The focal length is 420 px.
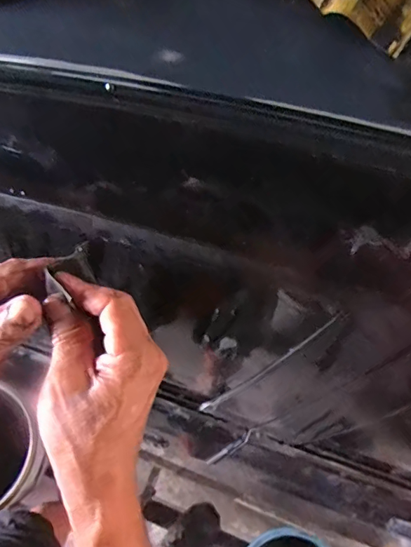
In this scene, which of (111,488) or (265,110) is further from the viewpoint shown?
(265,110)

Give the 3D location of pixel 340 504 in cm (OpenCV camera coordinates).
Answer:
(22.1, 37.8, 71.4)

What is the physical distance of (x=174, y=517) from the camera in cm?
116.1

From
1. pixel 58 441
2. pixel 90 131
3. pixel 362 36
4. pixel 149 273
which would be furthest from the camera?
pixel 149 273

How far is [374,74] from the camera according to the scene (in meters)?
0.301

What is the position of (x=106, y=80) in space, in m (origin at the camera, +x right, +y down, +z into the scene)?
(-0.077, -0.151, 0.320)

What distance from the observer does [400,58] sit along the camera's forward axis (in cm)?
30.1

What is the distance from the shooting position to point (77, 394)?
248 millimetres

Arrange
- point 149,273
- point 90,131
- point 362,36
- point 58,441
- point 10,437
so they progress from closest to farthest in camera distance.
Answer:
point 58,441, point 362,36, point 90,131, point 149,273, point 10,437

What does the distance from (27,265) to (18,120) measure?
0.168m

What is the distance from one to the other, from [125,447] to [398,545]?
1.544 m

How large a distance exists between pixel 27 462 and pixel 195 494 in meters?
0.750

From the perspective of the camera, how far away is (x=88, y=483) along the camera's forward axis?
0.246 metres

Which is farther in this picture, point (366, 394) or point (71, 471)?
point (366, 394)

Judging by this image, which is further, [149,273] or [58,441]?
[149,273]

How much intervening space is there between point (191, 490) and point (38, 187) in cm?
138.2

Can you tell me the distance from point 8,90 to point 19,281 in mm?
184

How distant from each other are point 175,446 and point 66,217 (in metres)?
1.268

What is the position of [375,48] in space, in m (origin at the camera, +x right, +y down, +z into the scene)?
(0.124, -0.165, 0.300)

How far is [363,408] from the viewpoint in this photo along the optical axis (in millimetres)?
470

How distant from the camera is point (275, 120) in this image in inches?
11.99

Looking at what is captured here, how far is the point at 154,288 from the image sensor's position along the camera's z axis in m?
0.422

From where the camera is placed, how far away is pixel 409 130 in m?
0.296
